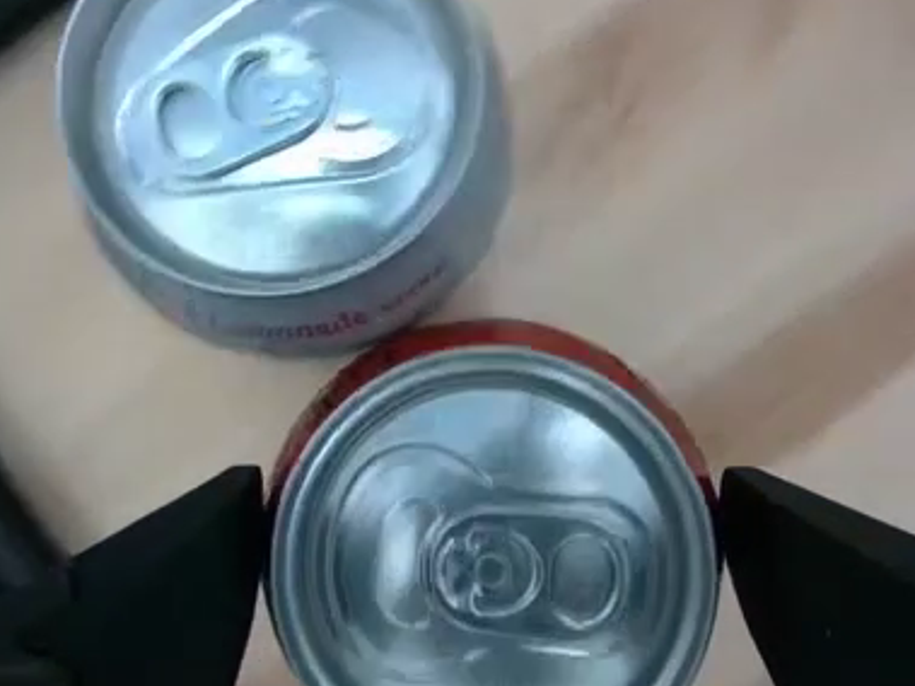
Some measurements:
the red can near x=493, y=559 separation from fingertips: 1.6 centimetres
